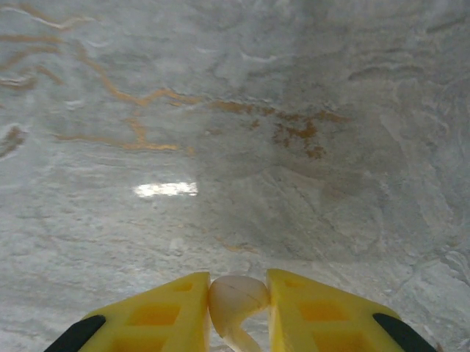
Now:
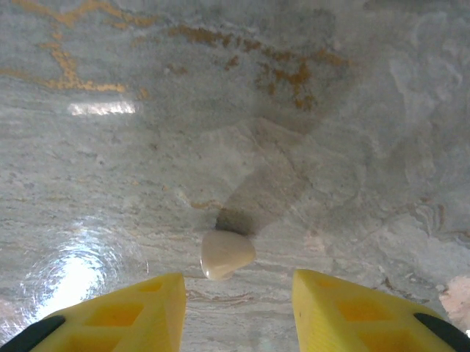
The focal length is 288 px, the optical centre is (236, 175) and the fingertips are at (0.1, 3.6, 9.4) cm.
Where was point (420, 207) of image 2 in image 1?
[449, 252]
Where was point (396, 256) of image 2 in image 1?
[440, 313]
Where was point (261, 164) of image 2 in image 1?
[285, 208]
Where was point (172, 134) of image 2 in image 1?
[210, 182]
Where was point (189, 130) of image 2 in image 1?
[223, 178]
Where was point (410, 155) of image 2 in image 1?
[421, 196]
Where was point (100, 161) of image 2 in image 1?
[155, 206]
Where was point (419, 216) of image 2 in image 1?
[452, 263]
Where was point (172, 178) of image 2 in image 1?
[211, 221]
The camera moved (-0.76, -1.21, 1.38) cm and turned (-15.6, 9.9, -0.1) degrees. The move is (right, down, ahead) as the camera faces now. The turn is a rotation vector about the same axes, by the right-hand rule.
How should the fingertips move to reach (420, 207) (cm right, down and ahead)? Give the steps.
In image 1: (449, 252)
Lens distortion: small
Corrected for the turn = (449, 252) rotated by (15.6, -9.9, 0.1) degrees = (375, 168)
Parallax in x = 375 − 420 = -45 px
Pixels from centre = 375 − 236 = 139 px
Depth = (focal length × move right − pixels from centre × move ahead) / parallax = (288 × (-0.76) − 139 × 1.38) / (-45) = (-218.88 − 191.82) / (-45) = -410.7 / (-45) = 9.1 cm
Right of the camera = (x − centre x) × depth / focal length = (420 − 236) × 9.1 / 288 = 5.8 cm
Down from the camera = (y − centre y) × depth / focal length = (207 − 175) × 9.1 / 288 = 1.0 cm
Offset = (right, down, depth) − fingertips = (5.8, 1.0, 9.1) − (0.1, 3.6, 9.4) = (5.7, -2.6, -0.3) cm
Between the fingers? no
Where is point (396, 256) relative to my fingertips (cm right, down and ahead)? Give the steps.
In image 1: (440, 313)
Lens distortion: small
Corrected for the turn = (440, 313) rotated by (15.6, -9.9, 0.1) degrees = (360, 218)
Parallax in y = 218 − 256 = -38 px
Pixels from centre = 218 − 175 = 43 px
Depth = (focal length × move down − pixels from centre × move ahead) / parallax = (288 × (-1.21) − 43 × 1.38) / (-38) = (-348.48 − 59.34) / (-38) = -407.82 / (-38) = 10.7 cm
Right of the camera = (x − centre x) × depth / focal length = (396 − 236) × 10.7 / 288 = 5.9 cm
Down from the camera = (y − centre y) × depth / focal length = (256 − 175) × 10.7 / 288 = 3.0 cm
Offset = (right, down, depth) − fingertips = (5.9, 3.0, 10.7) − (0.1, 3.6, 9.4) = (5.8, -0.6, 1.3) cm
Between the fingers? no
